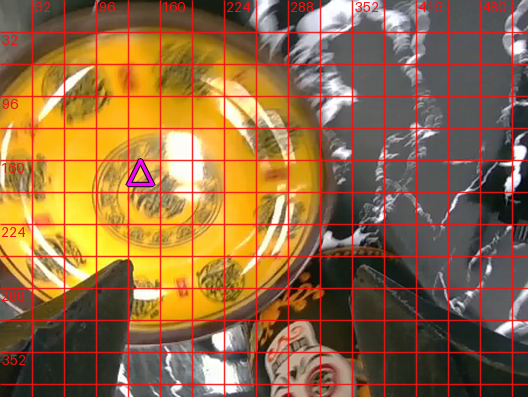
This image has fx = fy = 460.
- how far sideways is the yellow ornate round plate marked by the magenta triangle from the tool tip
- left: 4 centimeters
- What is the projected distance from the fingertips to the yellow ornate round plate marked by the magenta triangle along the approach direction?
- 5 centimeters
